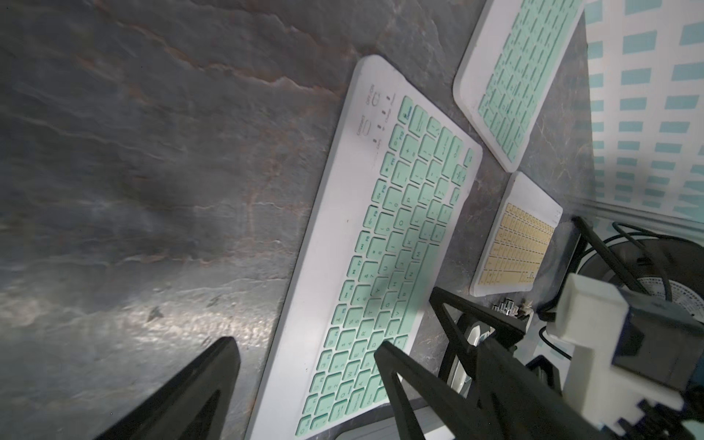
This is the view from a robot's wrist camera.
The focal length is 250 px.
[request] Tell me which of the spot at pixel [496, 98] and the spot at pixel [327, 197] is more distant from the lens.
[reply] spot at pixel [496, 98]
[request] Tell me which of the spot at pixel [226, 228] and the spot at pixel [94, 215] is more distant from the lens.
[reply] spot at pixel [226, 228]
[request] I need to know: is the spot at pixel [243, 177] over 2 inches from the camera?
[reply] yes
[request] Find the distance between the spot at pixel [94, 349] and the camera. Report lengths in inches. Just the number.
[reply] 3.9
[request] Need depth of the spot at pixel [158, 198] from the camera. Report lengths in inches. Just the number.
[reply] 3.9
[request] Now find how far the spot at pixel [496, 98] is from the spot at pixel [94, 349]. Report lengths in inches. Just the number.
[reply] 11.6
